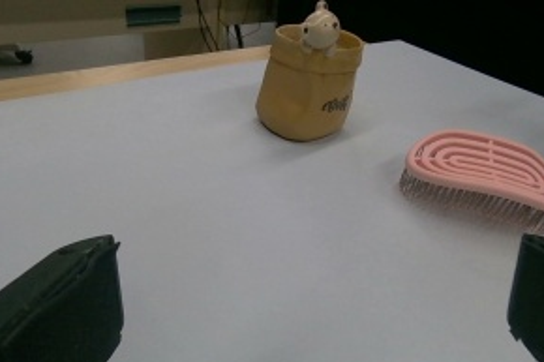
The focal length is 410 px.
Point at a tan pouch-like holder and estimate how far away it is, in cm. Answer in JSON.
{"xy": [302, 100], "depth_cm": 32.5}
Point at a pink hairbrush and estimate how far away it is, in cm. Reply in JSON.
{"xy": [477, 173], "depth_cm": 28.6}
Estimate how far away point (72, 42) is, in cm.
212.5
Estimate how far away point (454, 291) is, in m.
0.236
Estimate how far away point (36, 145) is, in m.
0.293
